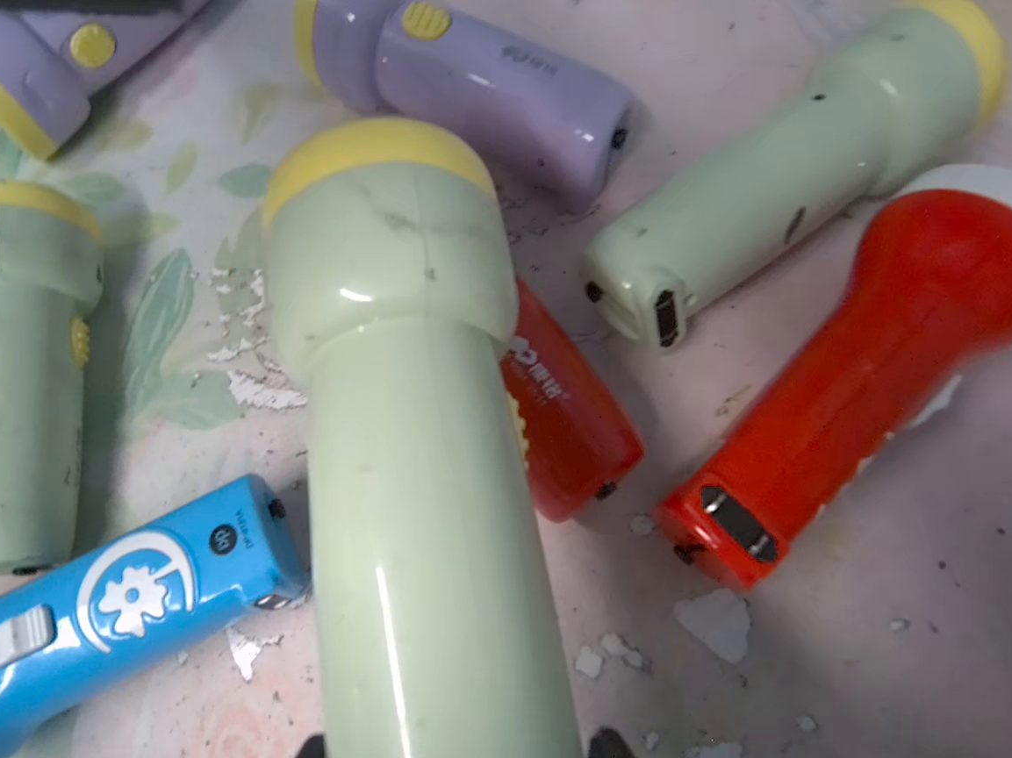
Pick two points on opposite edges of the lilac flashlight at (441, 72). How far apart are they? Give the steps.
Real size ≈ 12.2 cm
Edge pixels: (299, 0), (612, 159)
Size in the image = √((612 - 299)² + (159 - 0)²) = 351 px
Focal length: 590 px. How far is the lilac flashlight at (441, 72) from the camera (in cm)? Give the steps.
Depth = focal length · real size / size in the image = 590 · 12.2 / 351 = 20.5 cm
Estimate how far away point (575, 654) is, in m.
0.173
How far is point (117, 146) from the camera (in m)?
0.258
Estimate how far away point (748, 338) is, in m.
0.194
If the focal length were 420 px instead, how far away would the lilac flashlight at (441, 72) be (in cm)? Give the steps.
Depth = focal length · real size / size in the image = 420 · 12.2 / 351 = 14.6 cm
